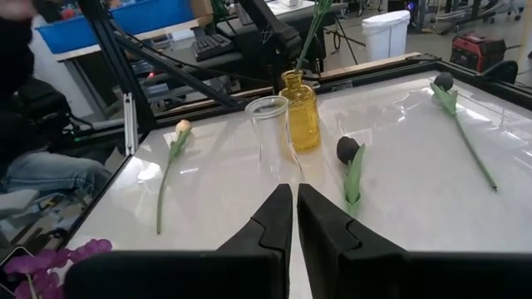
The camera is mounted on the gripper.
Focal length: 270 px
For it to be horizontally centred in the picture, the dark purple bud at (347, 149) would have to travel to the left.
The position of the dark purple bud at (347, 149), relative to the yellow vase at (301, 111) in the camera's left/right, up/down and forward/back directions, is 61mm to the right, 61mm down and 40mm back.
